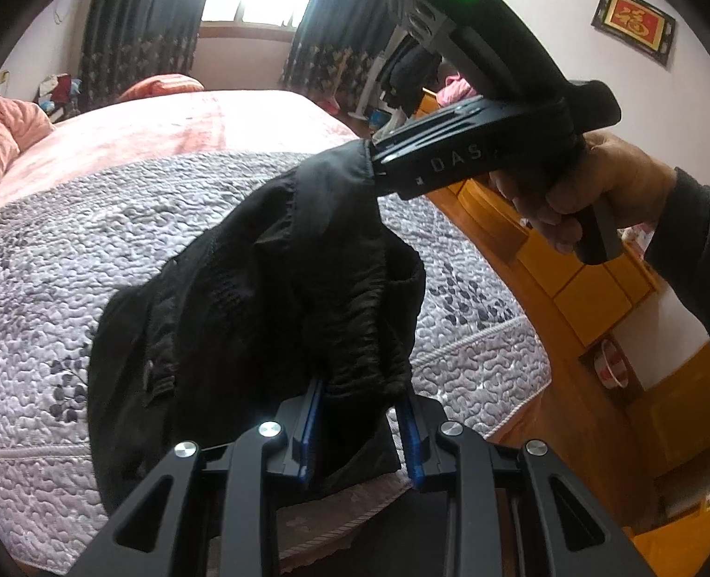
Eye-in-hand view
[request] Is the separation between point [440, 101] and the camera under 80 centimeters?
[reply] No
[request] Which sits further from the lens, point [548, 363] or point [158, 234]?
[reply] point [548, 363]
[request] Say the depth of point [363, 478]. Report lengths in centimeters. Just the number.
[reply] 23.3
[request] Estimate the camera's range to point [335, 309]. Report lengths in centimeters. Just the number.
[reply] 10.3
[request] I want to know how far point [158, 234] is from point [506, 161]. Report lengths in centimeters. Just the number.
[reply] 48.0
[request] Out of point [385, 77] and point [506, 161], which one is the farther away?
[reply] point [385, 77]
[request] How far are point [548, 363] and point [363, 478] from each other, in centimeters? Just the number.
[reply] 48.1
